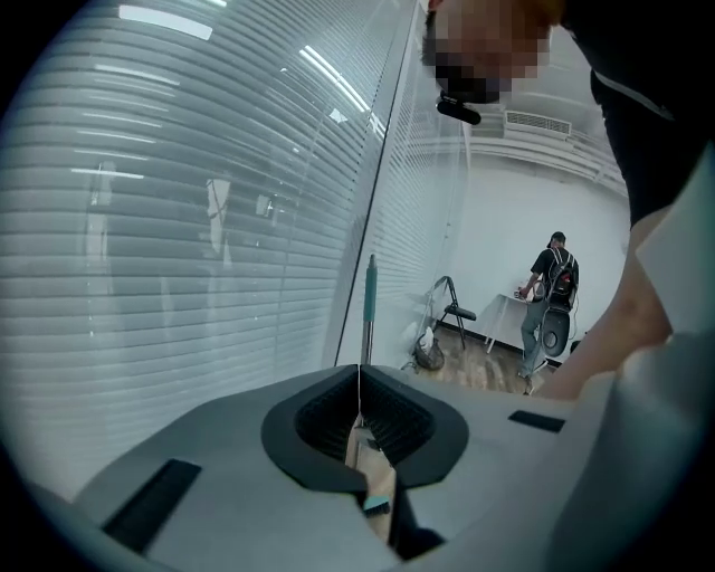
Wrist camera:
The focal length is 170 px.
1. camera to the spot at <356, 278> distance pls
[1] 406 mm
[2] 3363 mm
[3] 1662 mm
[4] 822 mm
1
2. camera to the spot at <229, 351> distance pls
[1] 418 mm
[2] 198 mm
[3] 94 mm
2
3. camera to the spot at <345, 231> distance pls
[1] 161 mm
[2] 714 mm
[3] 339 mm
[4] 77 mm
3
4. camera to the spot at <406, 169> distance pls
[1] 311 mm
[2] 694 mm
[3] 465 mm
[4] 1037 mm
3
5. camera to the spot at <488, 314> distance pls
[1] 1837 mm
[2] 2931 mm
1
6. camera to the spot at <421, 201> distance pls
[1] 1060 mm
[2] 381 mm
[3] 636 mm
3
